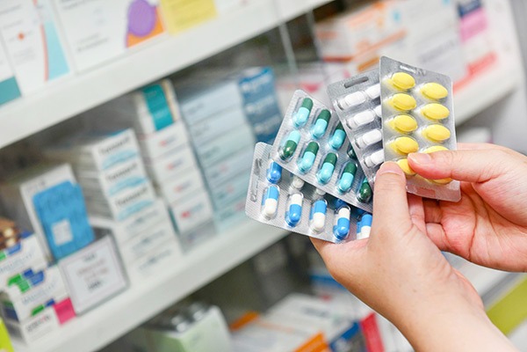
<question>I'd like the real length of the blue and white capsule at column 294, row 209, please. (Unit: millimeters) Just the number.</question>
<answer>23</answer>
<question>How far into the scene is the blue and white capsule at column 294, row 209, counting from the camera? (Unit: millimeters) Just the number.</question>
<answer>786</answer>
